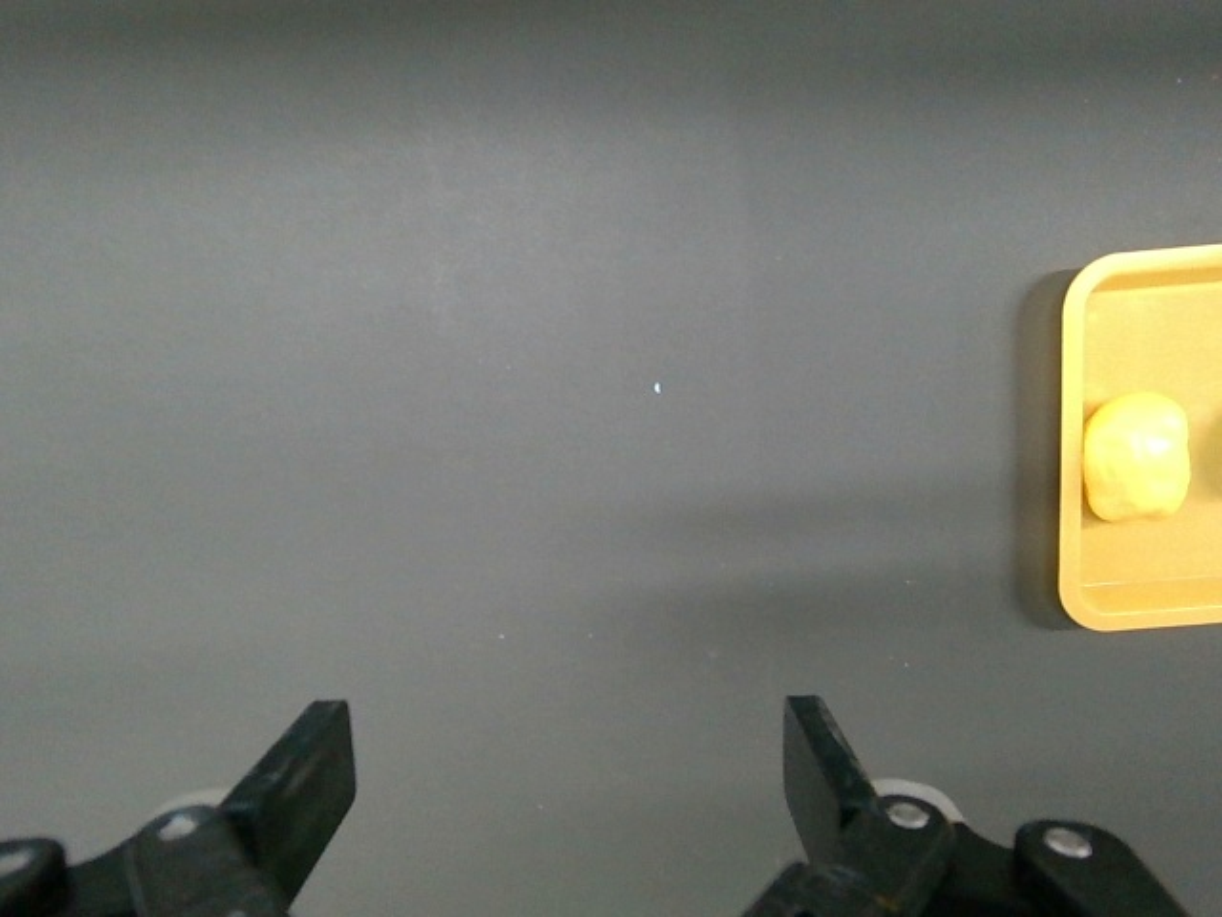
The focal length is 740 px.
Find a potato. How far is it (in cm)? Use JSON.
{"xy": [1138, 453], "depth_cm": 48.6}
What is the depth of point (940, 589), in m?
0.55
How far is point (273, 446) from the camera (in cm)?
53.7
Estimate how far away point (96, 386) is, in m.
0.53
